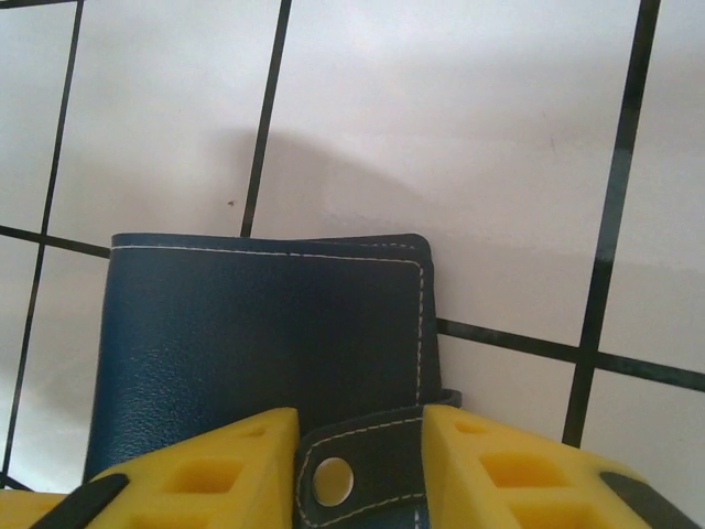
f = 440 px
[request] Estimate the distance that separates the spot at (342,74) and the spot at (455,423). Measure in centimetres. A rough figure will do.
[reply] Approximately 10 centimetres.
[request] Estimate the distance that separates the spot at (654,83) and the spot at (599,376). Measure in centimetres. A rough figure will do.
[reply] Approximately 7 centimetres.
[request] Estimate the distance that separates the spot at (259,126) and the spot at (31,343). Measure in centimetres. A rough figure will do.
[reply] Approximately 13 centimetres.
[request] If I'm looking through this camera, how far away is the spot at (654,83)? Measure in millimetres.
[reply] Approximately 97 millimetres.
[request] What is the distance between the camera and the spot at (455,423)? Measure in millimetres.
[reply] Approximately 80 millimetres.
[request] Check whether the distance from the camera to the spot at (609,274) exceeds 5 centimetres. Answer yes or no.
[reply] Yes.
